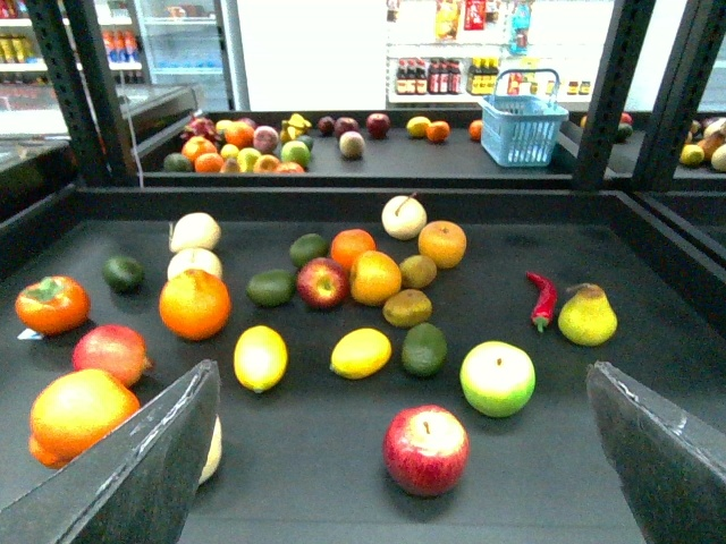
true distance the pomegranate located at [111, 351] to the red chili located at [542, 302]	625mm.
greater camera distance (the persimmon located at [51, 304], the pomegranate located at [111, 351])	The persimmon.
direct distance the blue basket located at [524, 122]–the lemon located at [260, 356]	1194mm.
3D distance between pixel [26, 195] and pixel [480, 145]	1411mm.
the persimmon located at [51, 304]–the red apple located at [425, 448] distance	563mm.
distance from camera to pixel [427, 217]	1020mm.
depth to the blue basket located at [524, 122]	1401mm.
